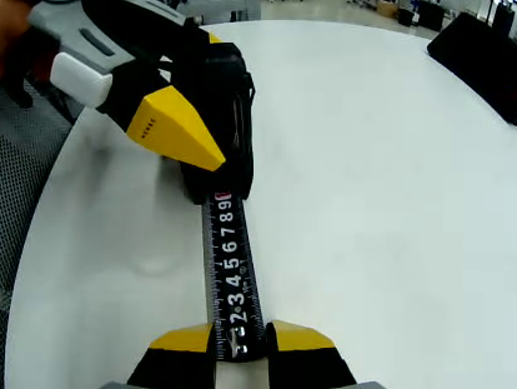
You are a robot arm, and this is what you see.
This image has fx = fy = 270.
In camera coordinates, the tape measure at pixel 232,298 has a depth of 12 centimetres.
